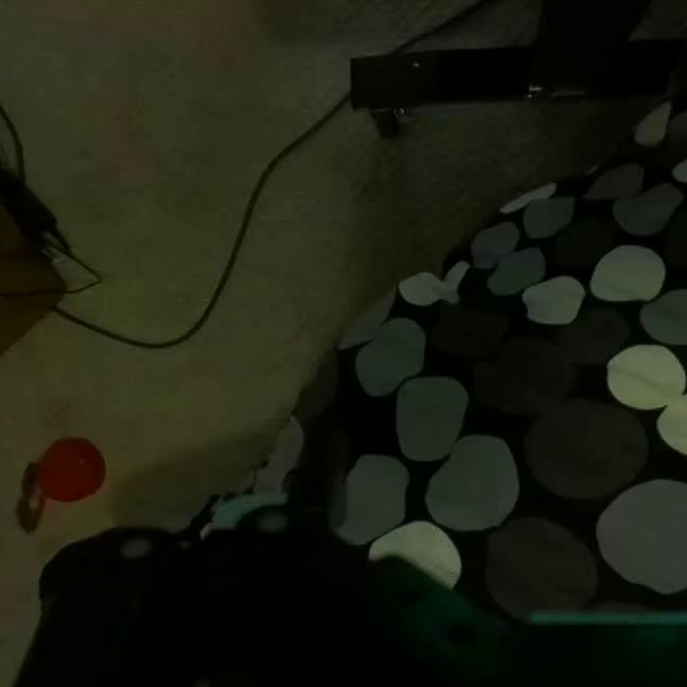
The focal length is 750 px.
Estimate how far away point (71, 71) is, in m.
1.327
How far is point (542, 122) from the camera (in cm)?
123.8
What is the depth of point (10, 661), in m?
1.555
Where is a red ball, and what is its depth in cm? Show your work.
Position in the image: (72, 464)
Edges: (36, 469), (104, 469)
Span in the image = 104 - 36 = 68 px
True span ~ 13.5 cm
Distance from the camera = focal length * true span / span in the image = 750 * 13.5 / 68 = 148.9 cm
